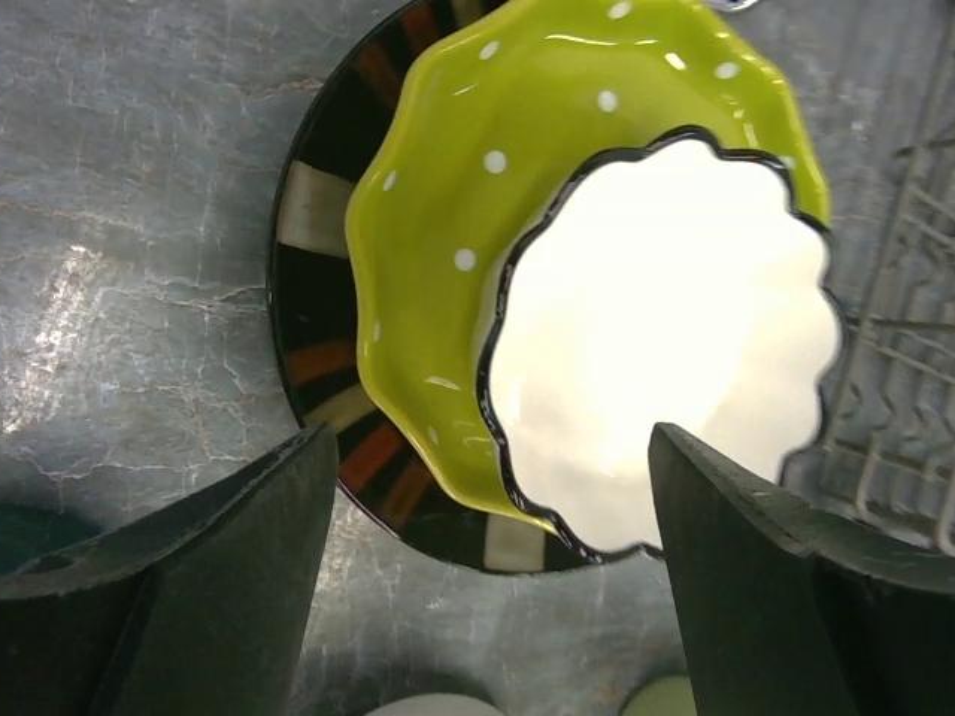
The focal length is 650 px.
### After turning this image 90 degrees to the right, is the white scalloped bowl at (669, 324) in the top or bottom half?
bottom

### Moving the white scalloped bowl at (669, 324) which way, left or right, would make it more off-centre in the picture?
right

